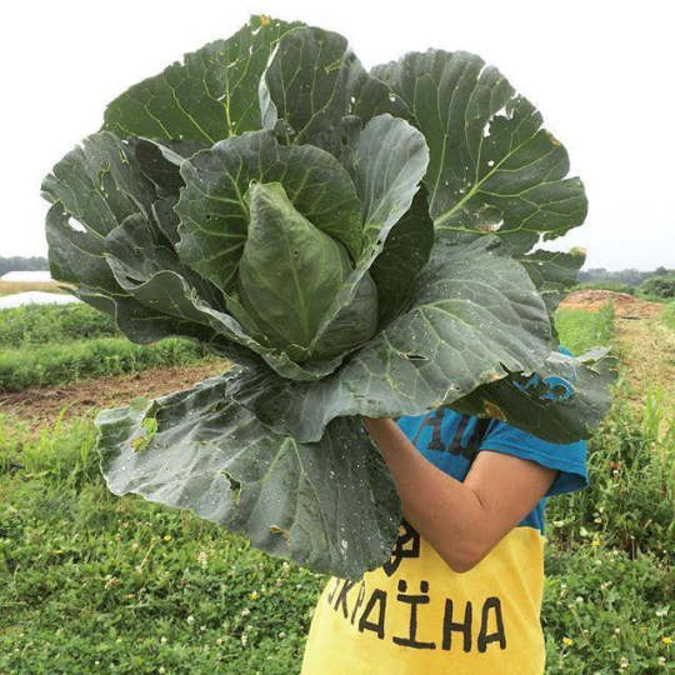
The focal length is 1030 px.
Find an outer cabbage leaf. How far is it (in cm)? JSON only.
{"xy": [425, 346], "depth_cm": 102.5}
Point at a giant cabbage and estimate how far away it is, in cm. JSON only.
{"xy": [323, 276], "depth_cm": 106.8}
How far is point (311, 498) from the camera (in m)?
1.039
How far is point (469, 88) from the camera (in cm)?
112.4
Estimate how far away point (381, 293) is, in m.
1.125
